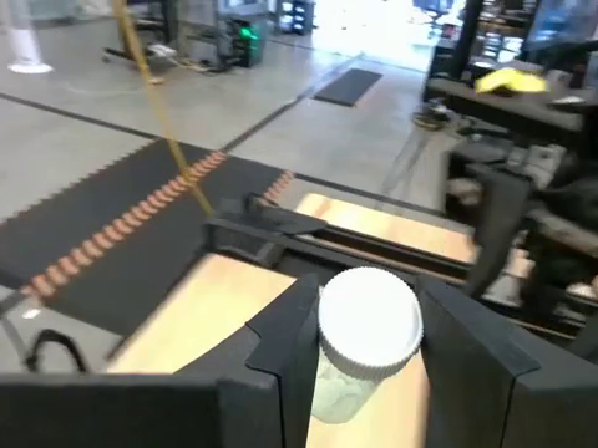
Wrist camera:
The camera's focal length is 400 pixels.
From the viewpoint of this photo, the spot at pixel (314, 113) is 12 feet away.
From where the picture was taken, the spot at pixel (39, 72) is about 12 feet away.
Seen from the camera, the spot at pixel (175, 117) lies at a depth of 10 feet.
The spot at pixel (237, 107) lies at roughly 11 feet from the camera.
